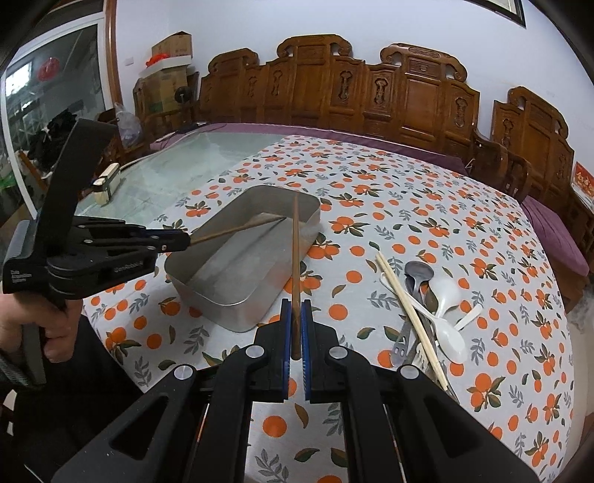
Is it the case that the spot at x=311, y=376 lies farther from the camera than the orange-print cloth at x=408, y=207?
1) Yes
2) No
2
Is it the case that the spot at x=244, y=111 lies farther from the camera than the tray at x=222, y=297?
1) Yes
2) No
1
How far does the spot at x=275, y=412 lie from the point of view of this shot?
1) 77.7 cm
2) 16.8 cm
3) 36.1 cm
2
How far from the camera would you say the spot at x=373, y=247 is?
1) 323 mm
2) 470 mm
1
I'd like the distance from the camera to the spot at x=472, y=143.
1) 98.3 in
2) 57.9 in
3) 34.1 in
3
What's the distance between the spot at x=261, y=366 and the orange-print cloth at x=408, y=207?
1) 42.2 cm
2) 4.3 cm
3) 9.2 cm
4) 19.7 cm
1
